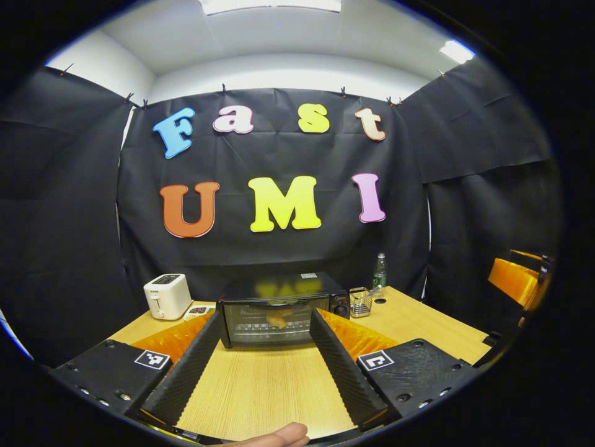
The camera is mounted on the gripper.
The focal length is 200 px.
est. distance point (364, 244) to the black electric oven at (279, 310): 0.661 m
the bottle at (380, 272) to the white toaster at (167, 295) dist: 0.784 m
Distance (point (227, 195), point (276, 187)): 0.235 m
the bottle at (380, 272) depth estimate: 0.722 m
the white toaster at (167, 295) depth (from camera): 0.503 m
